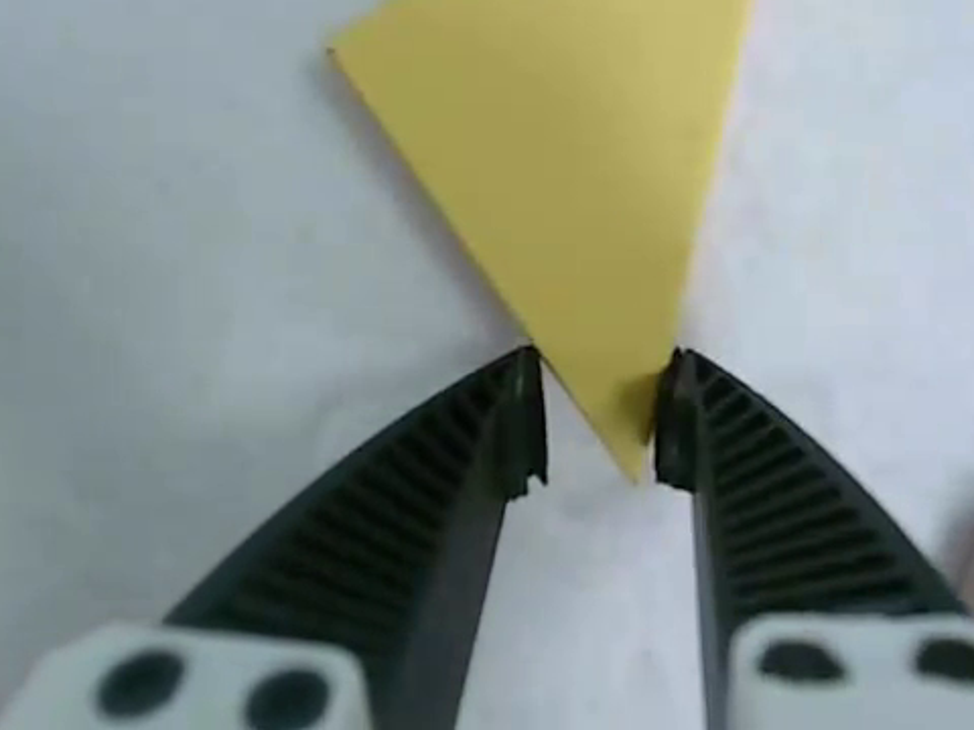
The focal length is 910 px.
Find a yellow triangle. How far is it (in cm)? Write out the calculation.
Pixel: (546, 76)
Opposite edges: (344, 34), (720, 118)
Span in pixels = sqrt((720 - 344)**2 + (118 - 34)**2) = 385 px
Actual span ~ 5.1 cm
Depth = focal length * actual span / span in pixels = 910 * 5.1 / 385 = 12.1 cm
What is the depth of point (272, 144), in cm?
13.2
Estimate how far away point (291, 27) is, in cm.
12.9
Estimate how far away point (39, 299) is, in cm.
13.9
